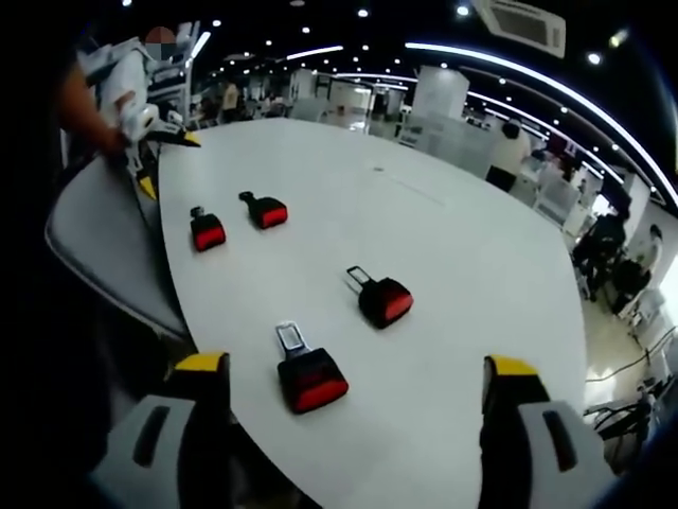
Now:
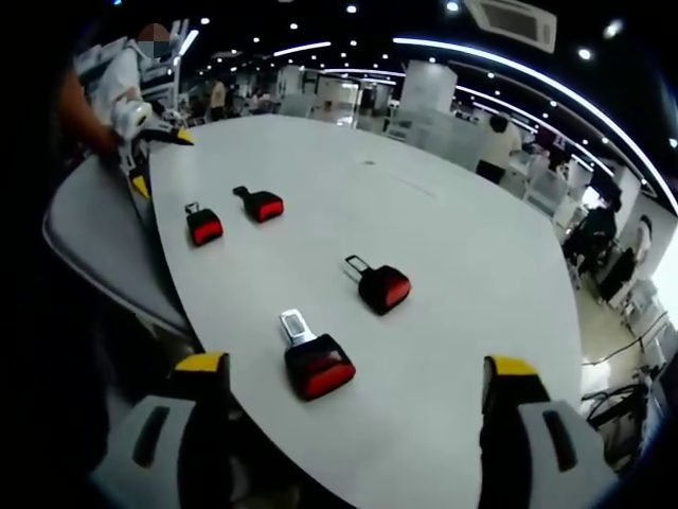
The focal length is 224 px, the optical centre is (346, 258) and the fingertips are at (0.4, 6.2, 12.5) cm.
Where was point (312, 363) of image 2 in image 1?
[305, 377]
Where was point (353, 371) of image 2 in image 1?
[346, 387]
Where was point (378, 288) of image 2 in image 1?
[378, 302]
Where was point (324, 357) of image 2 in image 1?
[318, 372]
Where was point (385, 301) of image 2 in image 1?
[384, 315]
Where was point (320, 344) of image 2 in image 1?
[314, 358]
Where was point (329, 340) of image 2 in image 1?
[324, 355]
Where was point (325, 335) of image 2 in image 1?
[320, 349]
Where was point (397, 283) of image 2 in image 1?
[398, 297]
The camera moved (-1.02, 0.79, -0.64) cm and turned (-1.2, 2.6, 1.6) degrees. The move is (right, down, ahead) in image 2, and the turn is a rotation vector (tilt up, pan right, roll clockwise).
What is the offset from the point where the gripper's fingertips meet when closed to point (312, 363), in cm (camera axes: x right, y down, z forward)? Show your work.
Match in image 1: (305, 377)
Lens distortion: too large to triangulate
Depth by eye ≈ 16.9 cm
Right of the camera ≈ -2.9 cm
Down from the camera ≈ 8.6 cm
Offset = (right, down, depth) − fingertips = (-2.9, 8.6, 16.9) − (0.4, 6.2, 12.5) = (-3.3, 2.4, 4.4) cm
Would closing now pinch that exact spot? no
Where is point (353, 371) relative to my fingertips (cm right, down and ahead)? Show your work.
Match in image 1: (346, 387)
Lens distortion: noticeable, but triangulation still works here
Corrected for the turn = (346, 387) rotated by (1.2, -2.6, -1.6) degrees = (339, 381)
Shift in x = 339 − 353 = -14 px
Pixels from centre = 339 − 346 = -7 px
Depth = (focal length × move right − pixels from centre × move ahead) ÷ shift = (224 × (-1.02) − (-7) × (-0.64)) ÷ (-14) = (-228.48 − 4.48) ÷ (-14) = -232.96 ÷ (-14) = 16.6 cm
Right of the camera ≈ 0.5 cm
Down from the camera ≈ 9.2 cm
Offset = (right, down, depth) − fingertips = (0.5, 9.2, 16.6) − (0.4, 6.2, 12.5) = (0.1, 3.0, 4.1) cm
Would closing now pinch that exact spot? no
